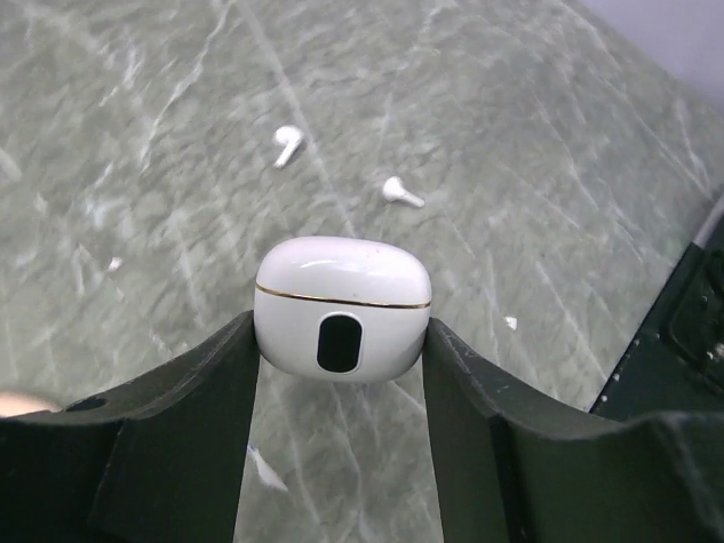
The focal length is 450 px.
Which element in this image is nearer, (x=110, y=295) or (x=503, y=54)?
(x=110, y=295)

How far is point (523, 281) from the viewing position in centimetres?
31.6

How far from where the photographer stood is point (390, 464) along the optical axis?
23.7 centimetres

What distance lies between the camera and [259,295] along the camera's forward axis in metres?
0.13

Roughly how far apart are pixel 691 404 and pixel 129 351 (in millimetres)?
357

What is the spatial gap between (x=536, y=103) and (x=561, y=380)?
265mm

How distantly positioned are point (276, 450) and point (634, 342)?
0.26m

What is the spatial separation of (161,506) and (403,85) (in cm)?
36.9

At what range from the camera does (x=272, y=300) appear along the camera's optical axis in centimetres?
12.8

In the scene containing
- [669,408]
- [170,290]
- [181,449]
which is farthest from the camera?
[669,408]

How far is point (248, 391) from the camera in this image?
0.13 meters

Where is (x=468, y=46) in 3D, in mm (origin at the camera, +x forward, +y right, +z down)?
(429, 102, -217)

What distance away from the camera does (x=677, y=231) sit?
39.0 cm

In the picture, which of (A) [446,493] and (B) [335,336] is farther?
(B) [335,336]

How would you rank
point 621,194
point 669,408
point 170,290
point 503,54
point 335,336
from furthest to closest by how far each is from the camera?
point 503,54 > point 621,194 > point 669,408 > point 170,290 > point 335,336

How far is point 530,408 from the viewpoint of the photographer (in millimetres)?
78

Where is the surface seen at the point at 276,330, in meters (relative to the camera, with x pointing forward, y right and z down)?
(0.130, -0.025, 0.017)

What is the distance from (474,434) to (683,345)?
0.32 meters

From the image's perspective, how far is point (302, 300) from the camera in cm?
12.7

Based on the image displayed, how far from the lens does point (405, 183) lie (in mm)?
329

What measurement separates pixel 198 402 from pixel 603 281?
13.01 inches

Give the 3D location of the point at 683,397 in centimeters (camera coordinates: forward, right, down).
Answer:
(30.4, 22.1, 8.7)

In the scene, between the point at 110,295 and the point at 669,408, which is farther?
the point at 669,408
